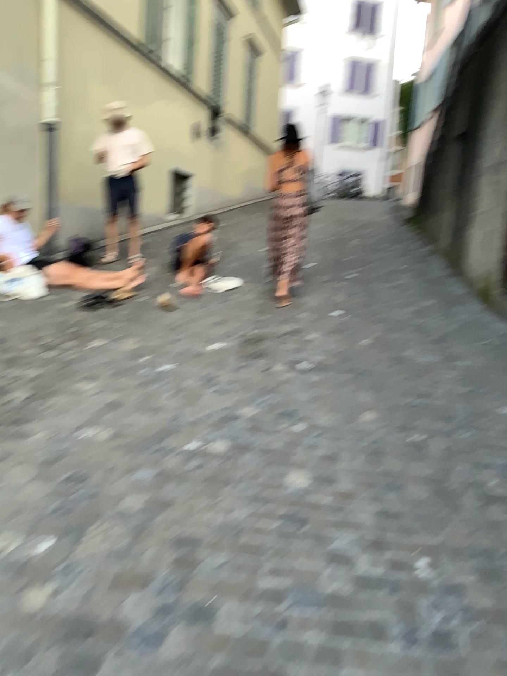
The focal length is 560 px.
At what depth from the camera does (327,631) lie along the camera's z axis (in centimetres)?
163

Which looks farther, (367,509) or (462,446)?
(462,446)

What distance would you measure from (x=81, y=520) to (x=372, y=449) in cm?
141

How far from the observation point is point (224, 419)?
9.49 ft

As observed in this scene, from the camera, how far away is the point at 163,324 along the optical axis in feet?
14.0

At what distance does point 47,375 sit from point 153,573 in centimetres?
175

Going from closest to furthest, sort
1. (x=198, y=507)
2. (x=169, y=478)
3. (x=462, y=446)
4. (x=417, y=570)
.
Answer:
1. (x=417, y=570)
2. (x=198, y=507)
3. (x=169, y=478)
4. (x=462, y=446)

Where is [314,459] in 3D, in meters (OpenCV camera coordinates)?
(0.28, 0.59, 2.58)

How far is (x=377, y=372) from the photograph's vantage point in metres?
3.84

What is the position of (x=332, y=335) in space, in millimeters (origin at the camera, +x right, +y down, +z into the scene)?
(657, 39, 4598)

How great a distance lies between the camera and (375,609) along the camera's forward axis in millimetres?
1710

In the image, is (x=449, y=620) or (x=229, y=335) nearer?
(x=449, y=620)

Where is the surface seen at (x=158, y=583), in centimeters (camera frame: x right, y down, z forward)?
(-29, 78, 174)

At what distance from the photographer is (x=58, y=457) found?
2.39 m

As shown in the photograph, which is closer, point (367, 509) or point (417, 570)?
point (417, 570)

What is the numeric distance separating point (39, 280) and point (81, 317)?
933mm

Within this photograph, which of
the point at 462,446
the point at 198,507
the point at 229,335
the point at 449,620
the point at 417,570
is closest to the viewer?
the point at 449,620

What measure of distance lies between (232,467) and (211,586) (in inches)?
28.0

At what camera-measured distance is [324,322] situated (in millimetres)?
4941

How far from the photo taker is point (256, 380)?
3.46 metres

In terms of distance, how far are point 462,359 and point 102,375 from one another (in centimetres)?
249

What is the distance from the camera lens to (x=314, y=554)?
6.40ft

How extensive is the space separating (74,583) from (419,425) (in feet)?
6.52
